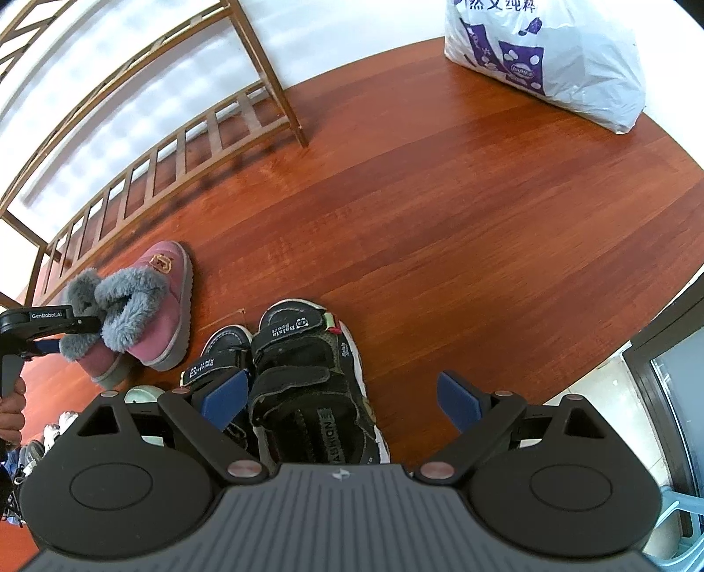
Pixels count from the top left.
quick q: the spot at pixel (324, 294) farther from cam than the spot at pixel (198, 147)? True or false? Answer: False.
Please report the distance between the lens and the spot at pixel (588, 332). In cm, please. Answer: 24.0 cm.
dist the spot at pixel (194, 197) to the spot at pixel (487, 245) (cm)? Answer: 45.0 cm.
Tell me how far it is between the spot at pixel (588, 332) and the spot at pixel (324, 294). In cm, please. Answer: 26.9 cm.
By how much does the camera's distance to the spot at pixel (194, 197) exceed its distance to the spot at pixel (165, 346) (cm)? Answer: 17.0 cm.
